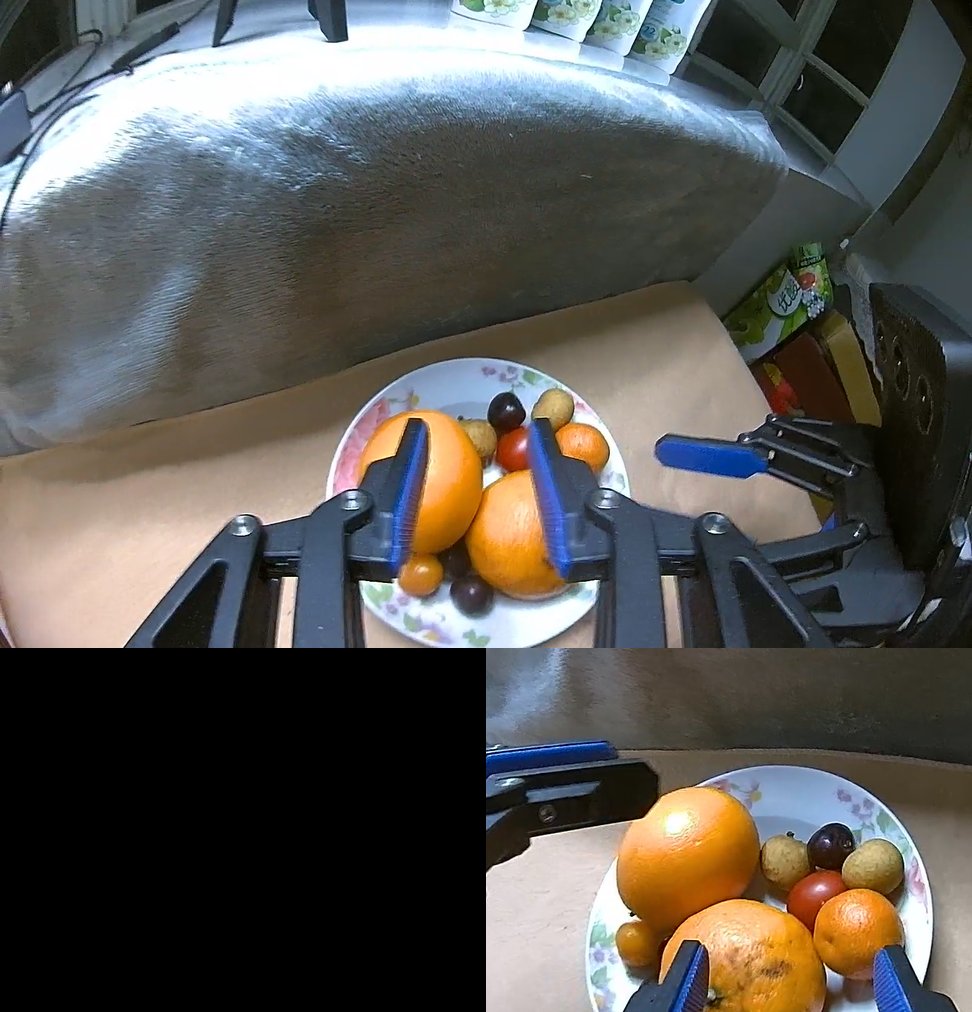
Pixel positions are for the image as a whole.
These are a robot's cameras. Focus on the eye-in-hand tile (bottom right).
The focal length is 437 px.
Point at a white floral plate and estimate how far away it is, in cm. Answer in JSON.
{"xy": [820, 787], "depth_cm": 22.5}
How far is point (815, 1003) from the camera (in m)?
0.163
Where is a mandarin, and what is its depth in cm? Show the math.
Position in the image: (856, 930)
Edges: (826, 965), (886, 897)
Apparent span = sqrt((886 - 826)^2 + (965 - 897)^2) = 91 px
True span: about 3.6 cm
Depth = focal length * true span / apparent span = 437 * 3.6 / 91 = 17.3 cm
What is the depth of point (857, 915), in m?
0.161
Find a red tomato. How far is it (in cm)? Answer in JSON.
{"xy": [815, 892], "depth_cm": 19.4}
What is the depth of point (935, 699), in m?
0.187
